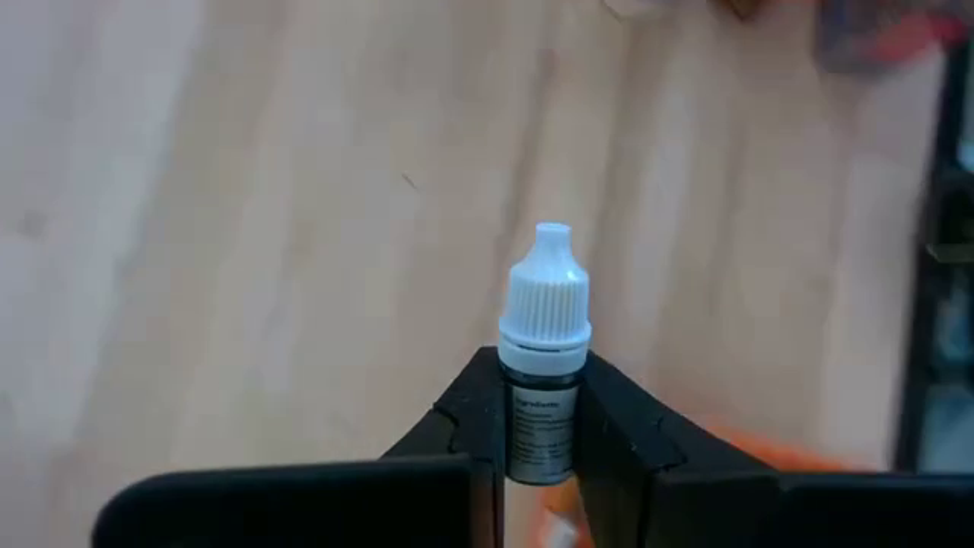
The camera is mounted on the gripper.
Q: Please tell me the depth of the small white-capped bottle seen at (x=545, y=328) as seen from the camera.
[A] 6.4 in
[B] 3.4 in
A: [B]
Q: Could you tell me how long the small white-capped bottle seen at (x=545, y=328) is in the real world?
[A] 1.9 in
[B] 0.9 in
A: [A]
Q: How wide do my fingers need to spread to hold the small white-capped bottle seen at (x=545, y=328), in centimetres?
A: 1.6 cm.
